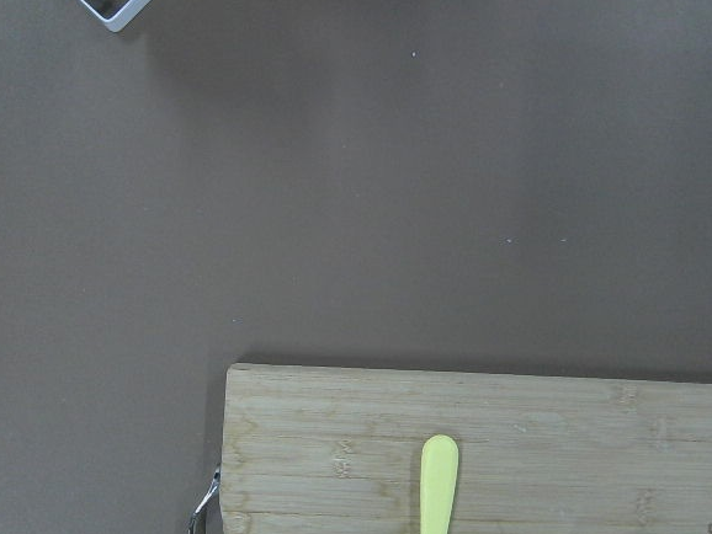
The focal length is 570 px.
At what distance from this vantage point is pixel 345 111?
362 mm

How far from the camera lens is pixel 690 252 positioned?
14.83 inches

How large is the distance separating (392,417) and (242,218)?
15.2cm

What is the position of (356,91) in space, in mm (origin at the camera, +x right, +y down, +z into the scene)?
(0, -111, 363)

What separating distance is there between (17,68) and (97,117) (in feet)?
0.19

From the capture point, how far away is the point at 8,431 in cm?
33.9

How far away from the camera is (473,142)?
0.37m

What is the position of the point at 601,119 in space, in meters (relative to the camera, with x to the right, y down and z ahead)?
(0.159, -0.095, 0.375)

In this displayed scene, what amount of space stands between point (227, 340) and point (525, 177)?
0.21m

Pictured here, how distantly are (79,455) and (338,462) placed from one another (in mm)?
157

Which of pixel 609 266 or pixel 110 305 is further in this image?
pixel 609 266

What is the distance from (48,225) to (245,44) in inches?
6.51

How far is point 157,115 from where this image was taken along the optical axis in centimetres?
35.3

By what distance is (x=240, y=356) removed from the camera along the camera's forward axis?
35.2cm

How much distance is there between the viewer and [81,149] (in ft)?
1.15

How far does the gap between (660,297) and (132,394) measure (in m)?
0.34

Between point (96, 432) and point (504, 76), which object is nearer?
point (96, 432)

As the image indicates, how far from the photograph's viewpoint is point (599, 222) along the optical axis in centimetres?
37.3

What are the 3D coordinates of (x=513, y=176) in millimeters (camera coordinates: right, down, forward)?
(100, -58, 369)

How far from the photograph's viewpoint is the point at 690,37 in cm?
38.1
